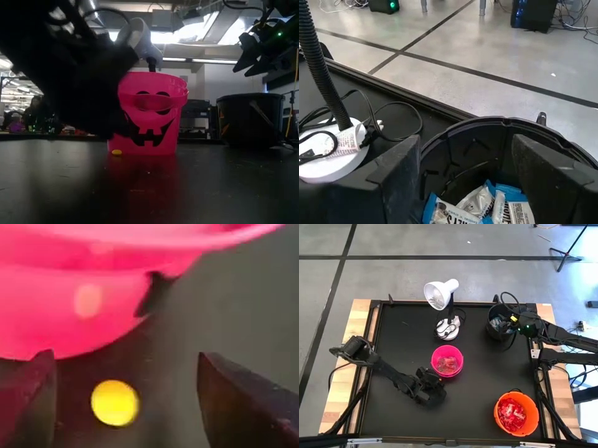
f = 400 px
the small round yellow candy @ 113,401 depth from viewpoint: 5.1 inches
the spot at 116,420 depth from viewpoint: 5.0 inches
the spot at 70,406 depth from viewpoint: 5.0 inches
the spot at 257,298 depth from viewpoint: 6.4 inches
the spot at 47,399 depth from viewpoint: 3.4 inches
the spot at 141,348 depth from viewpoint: 5.6 inches
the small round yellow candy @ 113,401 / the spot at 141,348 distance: 0.9 inches
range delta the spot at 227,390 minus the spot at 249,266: -3.1 inches
